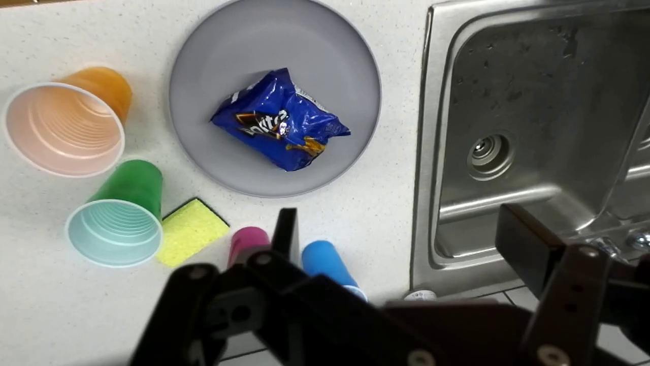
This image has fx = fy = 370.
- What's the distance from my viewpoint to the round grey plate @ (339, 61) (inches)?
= 18.2
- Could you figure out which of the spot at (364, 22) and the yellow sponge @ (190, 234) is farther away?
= yellow sponge @ (190, 234)
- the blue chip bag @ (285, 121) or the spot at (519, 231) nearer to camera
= spot at (519, 231)
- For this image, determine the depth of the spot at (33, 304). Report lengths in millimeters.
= 554
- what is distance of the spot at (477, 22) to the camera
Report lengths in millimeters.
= 479
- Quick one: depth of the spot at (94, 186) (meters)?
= 0.480
